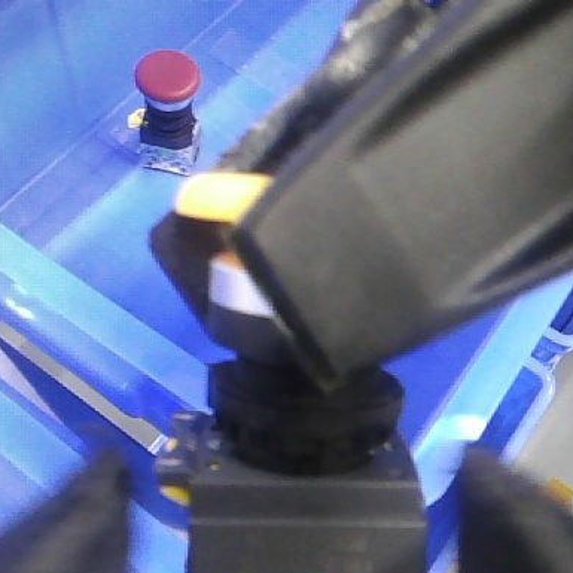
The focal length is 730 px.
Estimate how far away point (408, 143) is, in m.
0.098
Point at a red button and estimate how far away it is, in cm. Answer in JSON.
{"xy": [167, 73], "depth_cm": 42.5}
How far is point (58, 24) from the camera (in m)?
0.364
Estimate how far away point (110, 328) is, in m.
0.272
